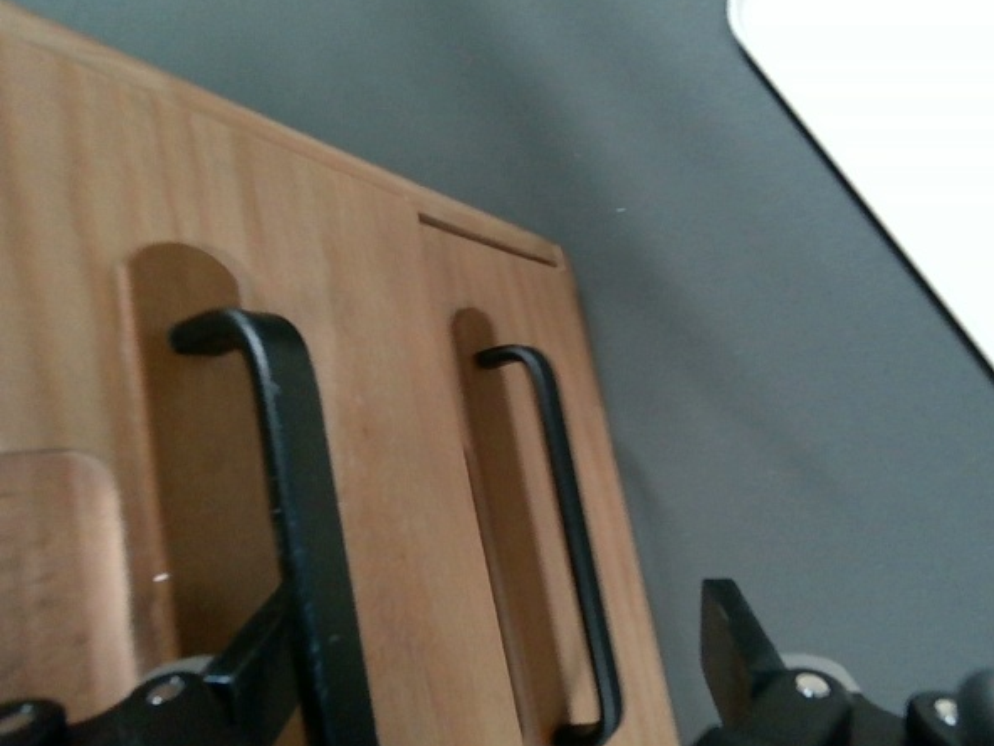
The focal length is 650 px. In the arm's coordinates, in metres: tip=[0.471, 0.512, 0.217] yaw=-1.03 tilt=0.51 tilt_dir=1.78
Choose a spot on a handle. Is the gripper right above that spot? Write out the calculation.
Handle: pixel (573, 738)
Where the gripper would land: (726, 471)
Offset right in the image: about -0.032 m
Offset up in the image: about -0.090 m
Image right, in the arm's axes = (cos(yaw), sin(yaw)) = (cos(-1.03), sin(-1.03)) = (0.515, -0.857)
Image up, in the arm's axes = (-sin(yaw), cos(yaw)) = (0.857, 0.515)
Move = offset right * image right + offset up * image up = -0.032 * (0.515, -0.857) + (-0.090) * (0.857, 0.515) = (-0.094, -0.019) m
Goal = tip + move = (0.471, 0.512) + (-0.094, -0.019) = (0.377, 0.493) m
Length of the move = sqrt((-0.094)^2 + (-0.019)^2) = 0.096 m
Lined up (within 0.02 m)? 0.096 >= 0.02, so no
